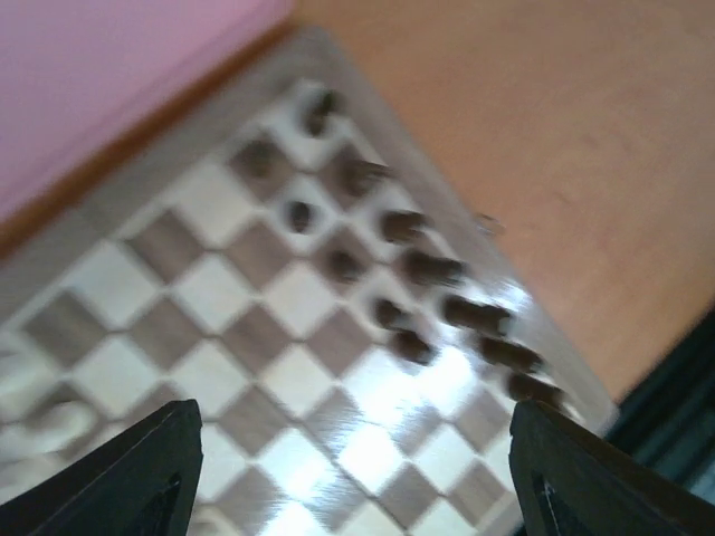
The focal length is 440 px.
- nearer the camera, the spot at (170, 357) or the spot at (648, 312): The spot at (170, 357)
